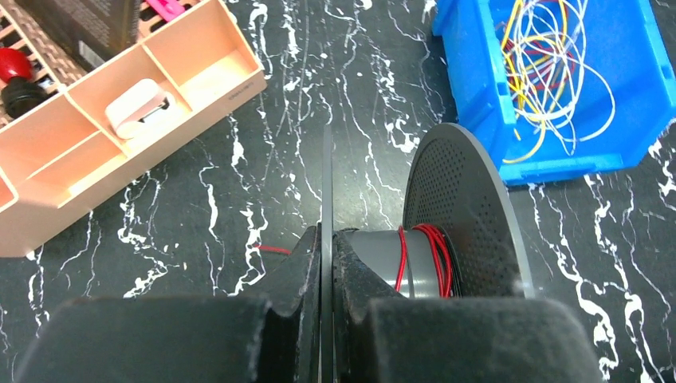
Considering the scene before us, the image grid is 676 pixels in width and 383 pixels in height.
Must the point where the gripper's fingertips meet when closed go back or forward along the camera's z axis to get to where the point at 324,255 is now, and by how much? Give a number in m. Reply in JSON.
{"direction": "back", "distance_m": 0.036}

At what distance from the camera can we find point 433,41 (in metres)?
0.417

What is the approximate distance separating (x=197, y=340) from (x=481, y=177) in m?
0.129

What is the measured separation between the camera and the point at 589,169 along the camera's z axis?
333 millimetres

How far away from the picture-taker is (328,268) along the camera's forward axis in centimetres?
11.1

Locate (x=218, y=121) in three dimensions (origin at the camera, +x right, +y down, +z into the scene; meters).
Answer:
(-0.129, -0.084, 0.394)

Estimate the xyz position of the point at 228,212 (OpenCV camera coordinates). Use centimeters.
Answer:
(-11.2, 1.9, 37.4)

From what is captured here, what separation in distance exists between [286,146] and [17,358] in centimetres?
34.8

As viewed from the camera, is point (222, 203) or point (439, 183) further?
point (222, 203)

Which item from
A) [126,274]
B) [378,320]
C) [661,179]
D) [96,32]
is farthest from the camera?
[661,179]

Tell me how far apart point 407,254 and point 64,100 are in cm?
33.0

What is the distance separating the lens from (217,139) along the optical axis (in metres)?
0.390

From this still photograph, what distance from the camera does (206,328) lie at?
0.103 feet

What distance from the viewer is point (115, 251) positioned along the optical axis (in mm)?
365

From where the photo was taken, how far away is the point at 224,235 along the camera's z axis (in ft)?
1.212

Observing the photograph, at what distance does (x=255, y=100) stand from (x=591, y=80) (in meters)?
0.362

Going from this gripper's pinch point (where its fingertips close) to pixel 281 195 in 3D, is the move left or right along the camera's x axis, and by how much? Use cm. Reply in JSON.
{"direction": "left", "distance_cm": 5.2}

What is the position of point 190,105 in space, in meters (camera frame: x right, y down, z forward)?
(-0.145, -0.091, 0.352)

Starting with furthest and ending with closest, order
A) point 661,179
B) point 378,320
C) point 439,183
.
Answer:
point 661,179, point 439,183, point 378,320

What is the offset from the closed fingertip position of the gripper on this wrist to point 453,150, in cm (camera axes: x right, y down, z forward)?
(6.0, -3.9, 1.2)

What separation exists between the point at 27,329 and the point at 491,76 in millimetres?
510

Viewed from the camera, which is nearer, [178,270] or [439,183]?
[439,183]

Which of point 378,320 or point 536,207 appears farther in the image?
point 536,207

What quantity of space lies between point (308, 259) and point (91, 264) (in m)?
0.360

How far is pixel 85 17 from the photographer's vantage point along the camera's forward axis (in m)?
0.308

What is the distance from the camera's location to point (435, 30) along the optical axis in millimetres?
405

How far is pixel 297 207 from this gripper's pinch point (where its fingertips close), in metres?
0.229
